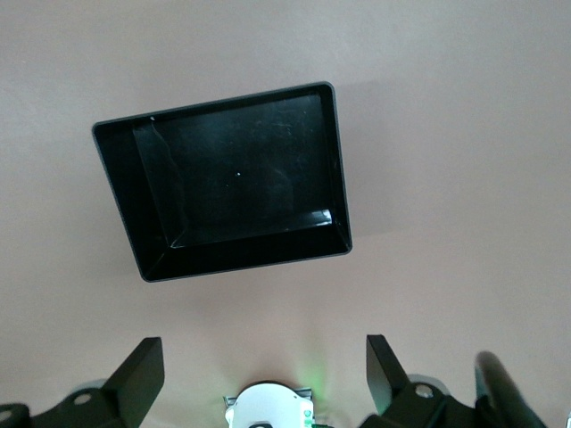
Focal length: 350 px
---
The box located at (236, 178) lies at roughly 22.9 inches from the camera.
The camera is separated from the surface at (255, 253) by 21.9 inches.
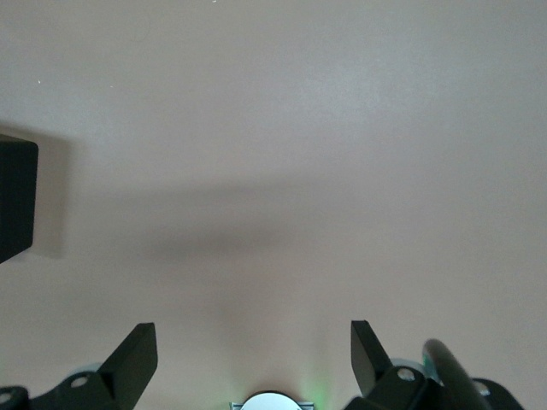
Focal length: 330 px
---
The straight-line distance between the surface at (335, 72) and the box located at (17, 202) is 25.5 inches.
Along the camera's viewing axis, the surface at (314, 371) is 28.3 inches out.
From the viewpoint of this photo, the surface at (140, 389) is 5.2 inches away.
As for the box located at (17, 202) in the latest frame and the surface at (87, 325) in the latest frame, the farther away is the surface at (87, 325) in the latest frame.
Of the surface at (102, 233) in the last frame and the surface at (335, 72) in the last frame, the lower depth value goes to the surface at (335, 72) in the last frame.
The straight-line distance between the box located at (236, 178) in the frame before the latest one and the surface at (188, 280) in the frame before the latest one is 8.7 inches.
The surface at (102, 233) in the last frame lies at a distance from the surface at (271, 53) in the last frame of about 19.4 inches.
